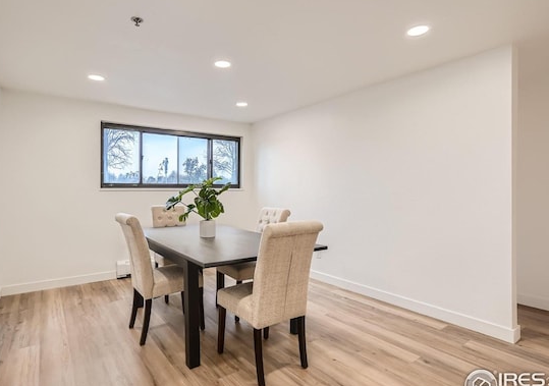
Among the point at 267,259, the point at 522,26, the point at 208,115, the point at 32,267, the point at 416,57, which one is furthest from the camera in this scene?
the point at 208,115

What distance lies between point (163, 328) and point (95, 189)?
89.7 inches

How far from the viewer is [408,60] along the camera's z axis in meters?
2.87

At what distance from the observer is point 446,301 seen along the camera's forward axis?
115 inches

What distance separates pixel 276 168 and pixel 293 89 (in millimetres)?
1569

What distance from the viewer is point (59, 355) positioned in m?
2.17

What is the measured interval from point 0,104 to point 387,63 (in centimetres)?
409

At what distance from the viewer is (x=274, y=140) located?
5.02m

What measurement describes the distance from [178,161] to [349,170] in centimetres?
260

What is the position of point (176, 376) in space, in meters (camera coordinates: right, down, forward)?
(-0.63, 1.18, 1.95)

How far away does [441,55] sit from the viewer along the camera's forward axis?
2775 millimetres

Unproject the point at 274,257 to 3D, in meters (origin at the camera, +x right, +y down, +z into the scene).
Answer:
(0.00, 0.39, 1.87)

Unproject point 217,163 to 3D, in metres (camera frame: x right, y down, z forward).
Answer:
(-0.97, -0.49, 5.27)

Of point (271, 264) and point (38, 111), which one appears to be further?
point (38, 111)

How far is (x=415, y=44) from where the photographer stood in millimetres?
2556

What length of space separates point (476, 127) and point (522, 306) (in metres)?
2.08

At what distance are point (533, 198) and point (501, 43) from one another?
1748mm

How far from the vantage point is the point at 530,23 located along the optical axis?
2.26 m

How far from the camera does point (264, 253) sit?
1.83 metres

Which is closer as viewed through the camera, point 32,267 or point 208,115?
point 32,267

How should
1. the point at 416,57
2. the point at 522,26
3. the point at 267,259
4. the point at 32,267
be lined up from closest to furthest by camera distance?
the point at 267,259
the point at 522,26
the point at 416,57
the point at 32,267

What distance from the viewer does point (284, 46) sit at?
2.54 metres

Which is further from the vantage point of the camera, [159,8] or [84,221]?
[84,221]
